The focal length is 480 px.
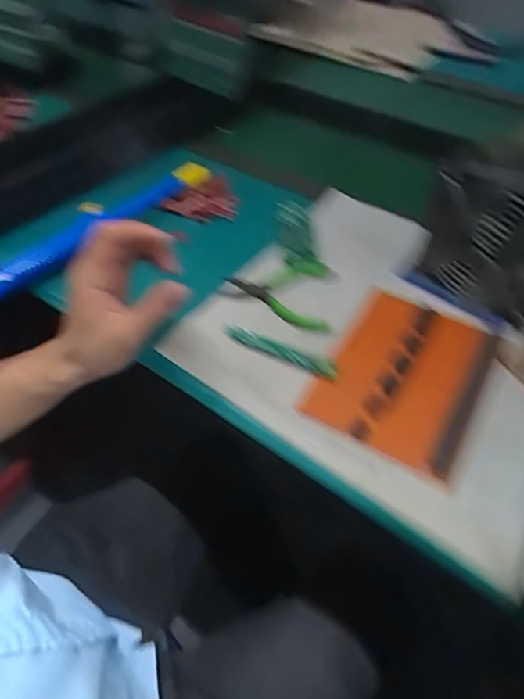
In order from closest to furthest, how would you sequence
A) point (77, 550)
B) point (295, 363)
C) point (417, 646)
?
point (295, 363) → point (77, 550) → point (417, 646)

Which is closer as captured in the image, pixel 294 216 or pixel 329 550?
pixel 294 216

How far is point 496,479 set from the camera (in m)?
0.358

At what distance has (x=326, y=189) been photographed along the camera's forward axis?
1.915ft

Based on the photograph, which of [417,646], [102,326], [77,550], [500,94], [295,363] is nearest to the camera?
[102,326]

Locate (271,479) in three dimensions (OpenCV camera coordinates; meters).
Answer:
(0.012, 0.164, 0.601)

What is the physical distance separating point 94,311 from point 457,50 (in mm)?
833

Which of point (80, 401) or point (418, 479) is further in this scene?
point (80, 401)

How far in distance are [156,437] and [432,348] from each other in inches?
14.42

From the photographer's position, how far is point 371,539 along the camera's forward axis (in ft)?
1.861

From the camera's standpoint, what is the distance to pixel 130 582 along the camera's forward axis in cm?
50.7

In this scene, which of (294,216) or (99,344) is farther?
(294,216)

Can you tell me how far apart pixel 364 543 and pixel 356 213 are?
39.5cm

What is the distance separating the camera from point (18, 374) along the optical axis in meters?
0.395

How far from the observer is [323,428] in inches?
15.12

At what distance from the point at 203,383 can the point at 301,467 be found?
0.364ft

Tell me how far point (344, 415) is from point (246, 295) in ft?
0.528

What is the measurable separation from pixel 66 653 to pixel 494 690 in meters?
0.471

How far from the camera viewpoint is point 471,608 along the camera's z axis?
524mm

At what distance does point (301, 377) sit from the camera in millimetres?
417

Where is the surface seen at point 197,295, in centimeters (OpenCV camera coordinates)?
(-6.4, -5.4, 47.5)

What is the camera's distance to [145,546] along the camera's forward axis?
544 mm

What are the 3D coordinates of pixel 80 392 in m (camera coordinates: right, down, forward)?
(-0.239, 0.056, 0.632)
